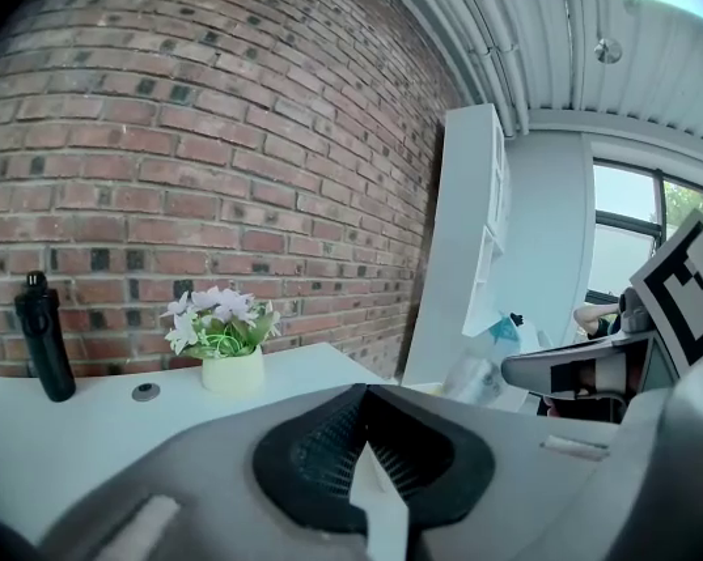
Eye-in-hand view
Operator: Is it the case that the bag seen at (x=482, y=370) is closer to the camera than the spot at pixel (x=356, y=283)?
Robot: yes
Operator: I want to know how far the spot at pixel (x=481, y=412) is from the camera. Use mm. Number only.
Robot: 63
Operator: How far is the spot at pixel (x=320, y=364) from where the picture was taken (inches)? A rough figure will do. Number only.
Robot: 18
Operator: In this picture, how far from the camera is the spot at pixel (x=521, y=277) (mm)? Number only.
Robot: 1385
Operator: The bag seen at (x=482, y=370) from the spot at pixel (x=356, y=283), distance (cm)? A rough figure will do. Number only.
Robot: 57
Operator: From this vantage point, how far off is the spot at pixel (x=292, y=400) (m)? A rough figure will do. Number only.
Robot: 0.08
